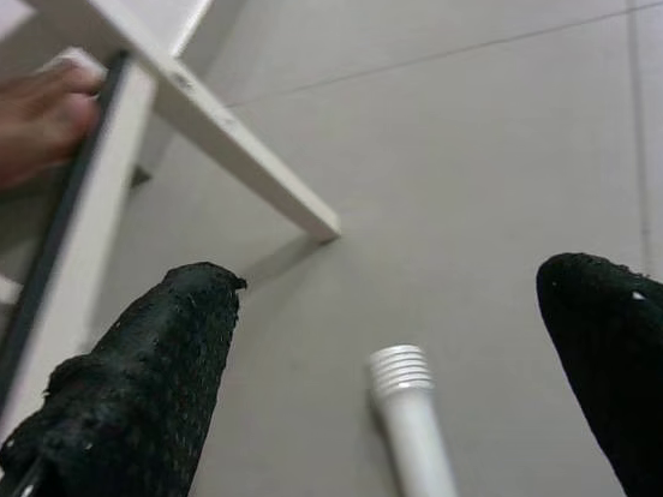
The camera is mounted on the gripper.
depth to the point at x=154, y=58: 34.8 cm.
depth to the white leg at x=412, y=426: 38.5 cm.
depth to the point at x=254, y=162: 46.2 cm.
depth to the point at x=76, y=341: 22.7 cm.
